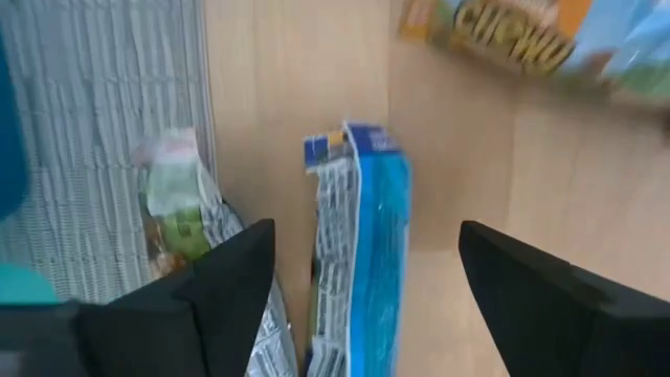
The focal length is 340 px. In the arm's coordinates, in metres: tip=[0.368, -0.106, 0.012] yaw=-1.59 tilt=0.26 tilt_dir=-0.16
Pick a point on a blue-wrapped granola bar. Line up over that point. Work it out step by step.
Blue-wrapped granola bar: at (361, 241)
Spot straight below the gripper: (366, 243)
Offset right in the image: about -0.002 m
Offset up in the image: about 0.002 m
Image right, in the arm's axes = (cos(yaw), sin(yaw)) = (cos(-1.59), sin(-1.59)) = (-0.019, -1.000)
Image up, in the arm's axes = (-sin(yaw), cos(yaw)) = (1.000, -0.019)
Move = offset right * image right + offset up * image up = -0.002 * (-0.019, -1.000) + 0.002 * (1.000, -0.019) = (0.002, 0.002) m
New position = tip + move = (0.368, -0.106) + (0.002, 0.002) = (0.370, -0.104) m
Length of the move = sqrt(0.002^2 + 0.002^2) = 0.003 m
Already lined up (within 0.02 m)? 0.003 < 0.02, so yes
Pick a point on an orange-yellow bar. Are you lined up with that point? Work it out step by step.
Orange-yellow bar: at (513, 32)
Spot straight below the gripper: (366, 243)
Offset right in the image: about 0.041 m
Offset up in the image: about 0.065 m
Image right, in the arm's axes = (cos(yaw), sin(yaw)) = (cos(-1.59), sin(-1.59)) = (-0.019, -1.000)
Image up, in the arm's axes = (-sin(yaw), cos(yaw)) = (1.000, -0.019)
Move = offset right * image right + offset up * image up = 0.041 * (-0.019, -1.000) + 0.065 * (1.000, -0.019) = (0.064, -0.042) m
New position = tip + move = (0.368, -0.106) + (0.064, -0.042) = (0.432, -0.148) m
Length of the move = sqrt(0.064^2 + (-0.042)^2) = 0.077 m
Lined up (within 0.02 m)? 0.077 >= 0.02, so no
